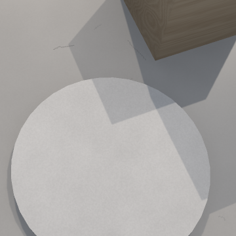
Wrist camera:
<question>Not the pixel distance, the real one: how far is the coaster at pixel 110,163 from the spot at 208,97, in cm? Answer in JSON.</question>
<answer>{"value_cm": 6.3}</answer>
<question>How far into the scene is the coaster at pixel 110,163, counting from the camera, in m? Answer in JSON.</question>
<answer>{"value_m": 0.184}</answer>
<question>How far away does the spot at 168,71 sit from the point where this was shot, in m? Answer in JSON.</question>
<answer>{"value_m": 0.212}</answer>
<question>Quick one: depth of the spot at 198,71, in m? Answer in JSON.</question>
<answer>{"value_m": 0.214}</answer>
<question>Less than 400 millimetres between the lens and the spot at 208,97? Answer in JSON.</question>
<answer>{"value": true}</answer>
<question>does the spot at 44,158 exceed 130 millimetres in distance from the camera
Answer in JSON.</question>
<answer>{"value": true}</answer>
